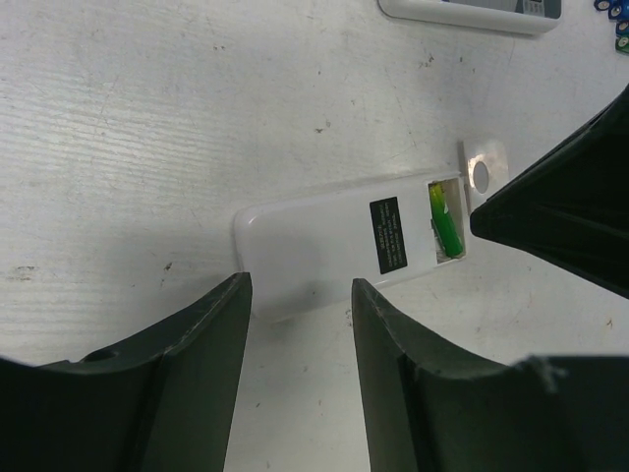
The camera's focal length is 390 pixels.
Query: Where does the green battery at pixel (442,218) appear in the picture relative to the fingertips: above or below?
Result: above
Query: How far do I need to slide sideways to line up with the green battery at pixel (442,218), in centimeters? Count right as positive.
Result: 7.6
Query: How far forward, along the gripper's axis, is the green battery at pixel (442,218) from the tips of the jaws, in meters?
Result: 0.064
